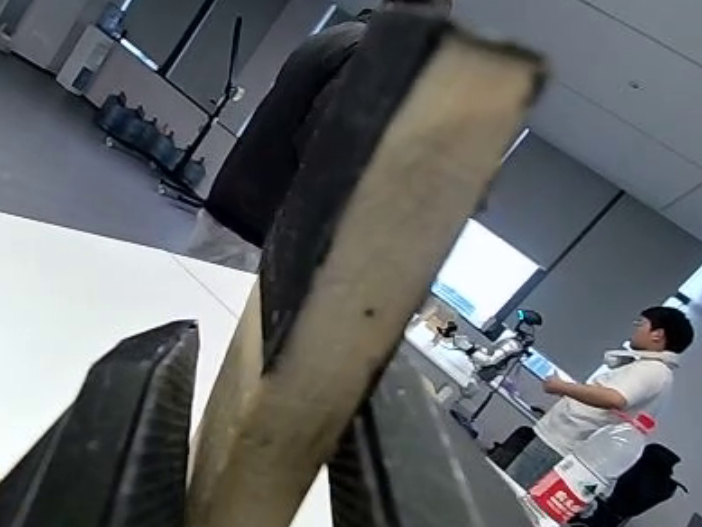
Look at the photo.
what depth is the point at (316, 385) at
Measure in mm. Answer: 65 mm.
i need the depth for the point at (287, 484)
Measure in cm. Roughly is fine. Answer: 7 cm.
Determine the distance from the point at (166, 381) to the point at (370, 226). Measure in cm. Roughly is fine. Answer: 3 cm.
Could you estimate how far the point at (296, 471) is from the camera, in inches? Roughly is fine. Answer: 3 in.
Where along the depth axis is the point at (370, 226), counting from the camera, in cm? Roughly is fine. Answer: 6 cm.
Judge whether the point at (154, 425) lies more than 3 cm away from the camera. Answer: Yes.
